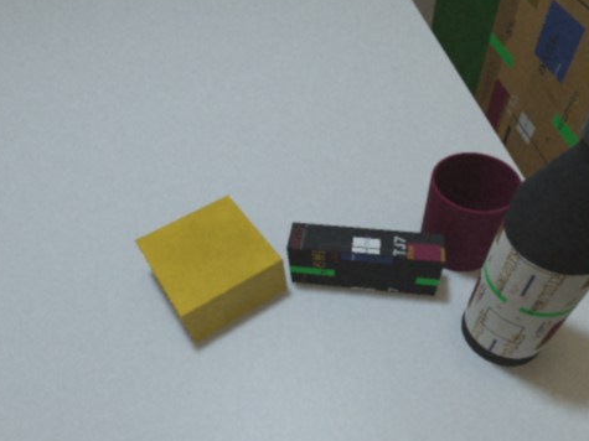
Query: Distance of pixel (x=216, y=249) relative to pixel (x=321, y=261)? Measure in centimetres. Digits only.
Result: 8.7
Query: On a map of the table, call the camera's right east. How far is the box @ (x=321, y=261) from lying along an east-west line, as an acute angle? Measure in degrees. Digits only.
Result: 10
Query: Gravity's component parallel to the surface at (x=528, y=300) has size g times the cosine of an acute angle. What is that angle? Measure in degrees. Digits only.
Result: 0
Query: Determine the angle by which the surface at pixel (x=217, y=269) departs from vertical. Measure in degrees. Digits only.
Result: 90
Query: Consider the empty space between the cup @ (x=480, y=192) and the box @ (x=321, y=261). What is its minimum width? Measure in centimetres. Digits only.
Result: 0.5
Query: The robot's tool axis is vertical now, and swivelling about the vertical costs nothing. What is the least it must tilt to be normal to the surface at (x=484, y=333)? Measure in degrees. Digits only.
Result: 90
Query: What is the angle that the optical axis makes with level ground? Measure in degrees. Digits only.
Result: 47
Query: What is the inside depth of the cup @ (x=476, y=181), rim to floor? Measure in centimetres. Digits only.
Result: 7.4
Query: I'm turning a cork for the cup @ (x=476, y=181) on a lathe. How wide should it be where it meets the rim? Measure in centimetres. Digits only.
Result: 6.6
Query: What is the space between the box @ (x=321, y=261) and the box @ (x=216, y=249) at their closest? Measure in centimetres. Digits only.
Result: 0.6
